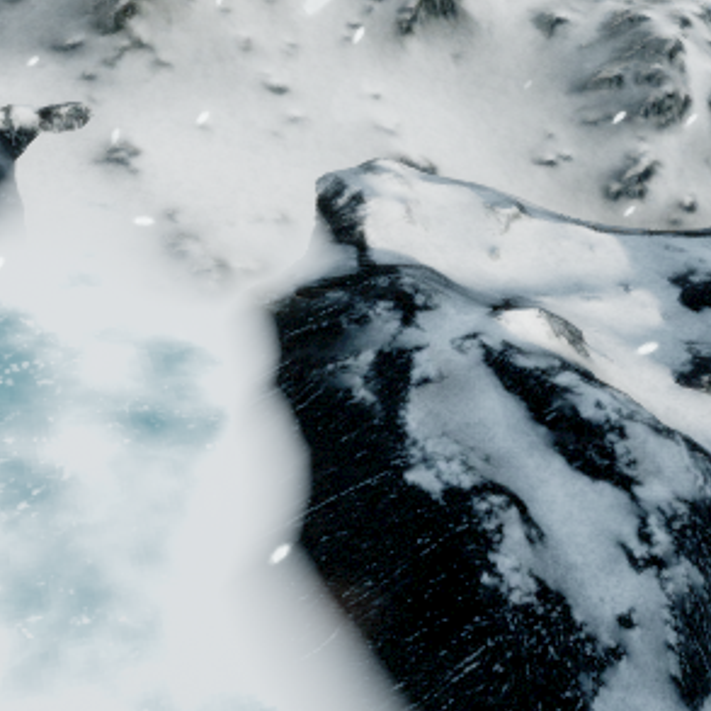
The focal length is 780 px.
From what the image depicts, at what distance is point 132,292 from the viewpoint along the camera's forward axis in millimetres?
3612

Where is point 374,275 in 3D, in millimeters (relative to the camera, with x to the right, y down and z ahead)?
(74, -354, 3637)

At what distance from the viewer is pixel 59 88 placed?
15.3 ft

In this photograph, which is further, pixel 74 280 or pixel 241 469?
pixel 74 280

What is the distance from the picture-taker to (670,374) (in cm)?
358

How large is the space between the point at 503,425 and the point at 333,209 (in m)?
2.08

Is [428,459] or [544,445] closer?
[428,459]

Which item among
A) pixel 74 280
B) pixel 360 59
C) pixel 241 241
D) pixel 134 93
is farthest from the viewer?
pixel 360 59

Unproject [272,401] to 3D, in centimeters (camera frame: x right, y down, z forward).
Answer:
(-34, 19, 305)

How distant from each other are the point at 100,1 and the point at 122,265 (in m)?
2.27

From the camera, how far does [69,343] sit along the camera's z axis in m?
3.31

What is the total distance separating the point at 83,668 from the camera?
88.4 inches

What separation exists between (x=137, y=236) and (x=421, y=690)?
2.70 m

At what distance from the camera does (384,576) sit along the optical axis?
2281 mm

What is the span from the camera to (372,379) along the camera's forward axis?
2.95m

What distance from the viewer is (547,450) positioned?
2707 mm

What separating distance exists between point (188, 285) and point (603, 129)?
3500mm

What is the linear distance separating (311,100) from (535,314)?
254 centimetres

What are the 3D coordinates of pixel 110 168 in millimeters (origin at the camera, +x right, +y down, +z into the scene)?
(-1352, -1007, 4245)

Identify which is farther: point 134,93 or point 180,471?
point 134,93

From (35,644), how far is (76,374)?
4.13ft

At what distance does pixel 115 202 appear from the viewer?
4.08m

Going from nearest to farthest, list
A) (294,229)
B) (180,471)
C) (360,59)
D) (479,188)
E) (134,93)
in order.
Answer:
(180,471) → (294,229) → (134,93) → (479,188) → (360,59)
